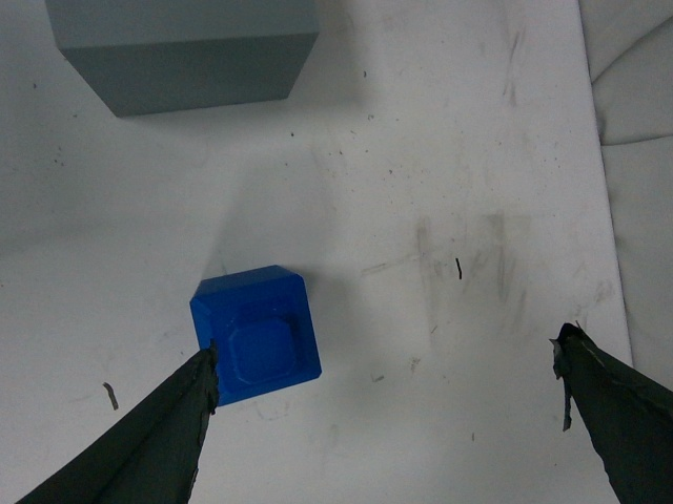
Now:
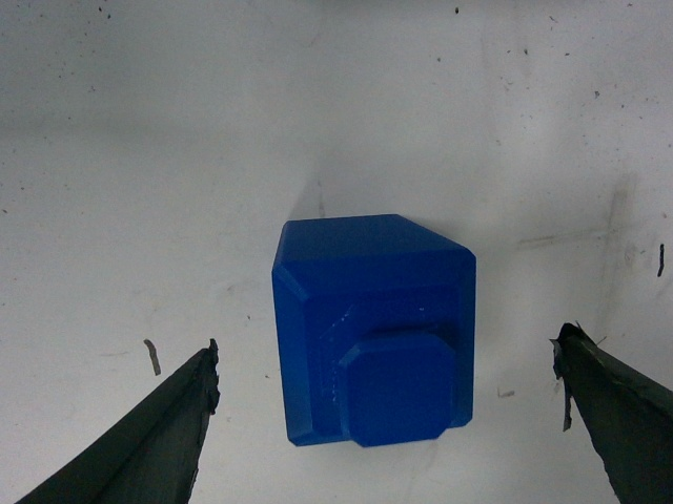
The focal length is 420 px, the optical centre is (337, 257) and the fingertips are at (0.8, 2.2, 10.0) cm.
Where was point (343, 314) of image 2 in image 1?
[231, 319]
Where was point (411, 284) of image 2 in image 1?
[267, 296]
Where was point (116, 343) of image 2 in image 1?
[81, 390]
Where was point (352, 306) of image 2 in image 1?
[236, 313]
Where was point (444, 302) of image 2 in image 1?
[286, 304]
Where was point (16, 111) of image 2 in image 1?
out of view
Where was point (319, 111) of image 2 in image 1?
[213, 206]
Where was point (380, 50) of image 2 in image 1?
[247, 163]
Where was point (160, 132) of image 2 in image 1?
[102, 233]
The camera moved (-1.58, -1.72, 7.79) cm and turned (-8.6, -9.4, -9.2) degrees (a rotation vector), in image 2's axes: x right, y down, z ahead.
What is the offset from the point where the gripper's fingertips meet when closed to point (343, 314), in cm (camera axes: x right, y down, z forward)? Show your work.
Match in image 1: (231, 319)
Lens distortion: small
With the camera's turn undone = (231, 319) rotated by (8.6, 9.4, 9.2) degrees = (299, 243)
Disparity in y = 243 - 314 = -71 px
Pixels from centre = 243 - 257 = -14 px
Depth = (focal length · move down - pixels from centre · move ahead) / disparity = (420 · (-1.72) - (-14) · 7.79) / (-71) = (-722.4 - (-109.06)) / (-71) = -613.34 / (-71) = 8.6 cm
Right of the camera = (x - centre x) · depth / focal length = (343 - 337) · 8.6 / 420 = 0.1 cm
Down from the camera = (y - centre y) · depth / focal length = (314 - 257) · 8.6 / 420 = 1.2 cm
From the fingertips = (right, down, depth) - fingertips = (0.1, 1.2, 8.6) - (0.8, 2.2, 10.0) = (-0.7, -1.0, -1.4) cm
Would closing now pinch that exact spot? maybe
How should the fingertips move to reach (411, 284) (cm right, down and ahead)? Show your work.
Match in image 1: (267, 296)
Lens distortion: small
With the camera's turn undone = (267, 296) rotated by (8.6, 9.4, 9.2) degrees = (336, 227)
Disparity in x = 336 - 411 = -75 px
Pixels from centre = 336 - 337 = -1 px
Depth = (focal length · move right - pixels from centre · move ahead) / disparity = (420 · (-1.58) - (-1) · 7.79) / (-75) = (-663.6 - (-7.79)) / (-75) = -655.81 / (-75) = 8.7 cm
Right of the camera = (x - centre x) · depth / focal length = (411 - 337) · 8.7 / 420 = 1.5 cm
Down from the camera = (y - centre y) · depth / focal length = (284 - 257) · 8.7 / 420 = 0.6 cm
From the fingertips = (right, down, depth) - fingertips = (1.5, 0.6, 8.7) - (0.8, 2.2, 10.0) = (0.7, -1.6, -1.3) cm
Would closing now pinch that exact spot? no
